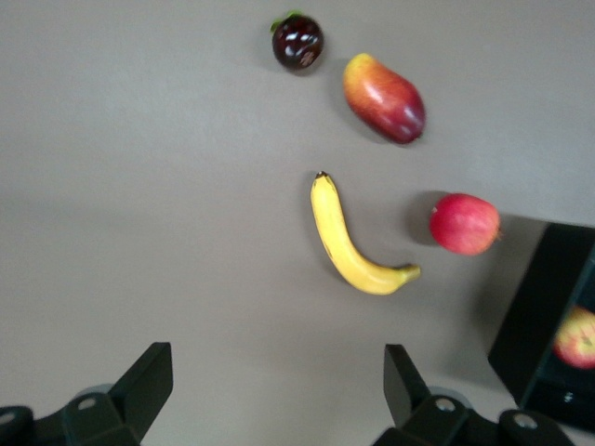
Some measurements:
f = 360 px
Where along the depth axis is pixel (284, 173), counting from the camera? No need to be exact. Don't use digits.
forty-eight centimetres
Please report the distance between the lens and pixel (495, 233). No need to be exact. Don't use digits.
forty-three centimetres
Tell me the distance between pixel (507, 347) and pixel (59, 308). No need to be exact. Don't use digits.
sixty-four centimetres
